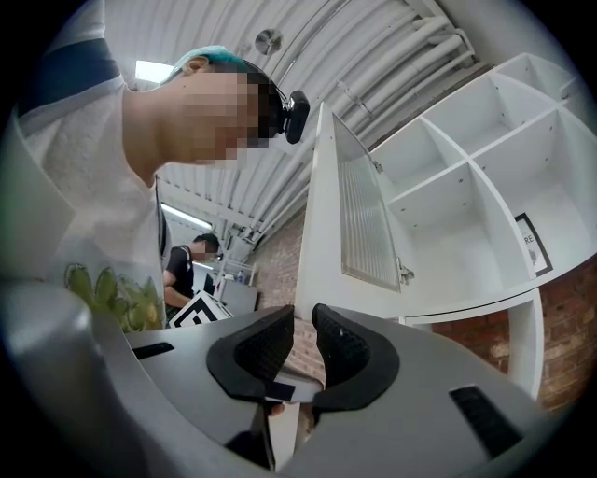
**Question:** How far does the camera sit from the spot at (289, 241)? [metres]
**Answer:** ~1.79 m

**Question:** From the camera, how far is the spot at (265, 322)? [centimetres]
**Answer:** ~8 cm

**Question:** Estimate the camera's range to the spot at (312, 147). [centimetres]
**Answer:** ~114 cm

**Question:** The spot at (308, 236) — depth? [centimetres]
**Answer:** ~13 cm

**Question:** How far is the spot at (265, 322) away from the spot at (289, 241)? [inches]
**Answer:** ~68 in

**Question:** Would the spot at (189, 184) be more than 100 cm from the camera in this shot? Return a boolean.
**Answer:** True

